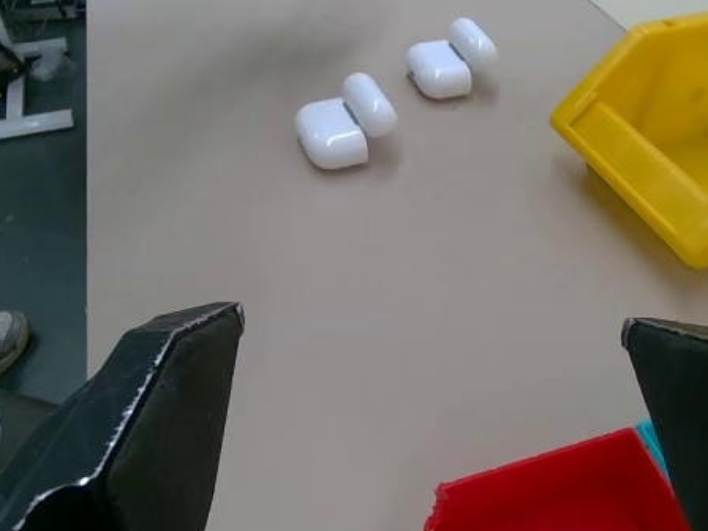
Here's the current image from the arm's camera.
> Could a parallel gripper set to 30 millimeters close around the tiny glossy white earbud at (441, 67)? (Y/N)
N.
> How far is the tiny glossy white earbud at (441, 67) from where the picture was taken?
374 millimeters.
